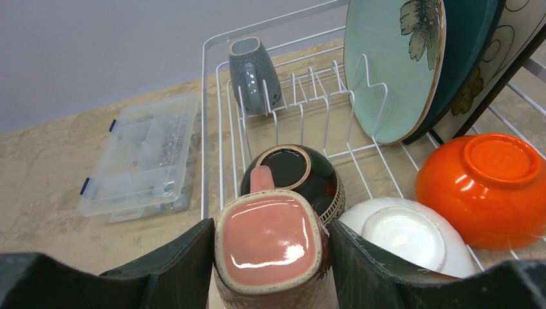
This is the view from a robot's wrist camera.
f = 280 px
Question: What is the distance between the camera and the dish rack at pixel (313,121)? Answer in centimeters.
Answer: Approximately 40.6 centimeters

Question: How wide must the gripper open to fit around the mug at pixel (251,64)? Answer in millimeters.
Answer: Approximately 60 millimeters

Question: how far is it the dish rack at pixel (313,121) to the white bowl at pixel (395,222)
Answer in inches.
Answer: Approximately 9.1 inches

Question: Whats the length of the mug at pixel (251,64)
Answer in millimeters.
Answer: Approximately 103 millimeters

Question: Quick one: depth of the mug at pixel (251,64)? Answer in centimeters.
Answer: Approximately 35.4 centimeters

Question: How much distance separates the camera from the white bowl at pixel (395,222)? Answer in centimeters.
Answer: Approximately 20.0 centimeters

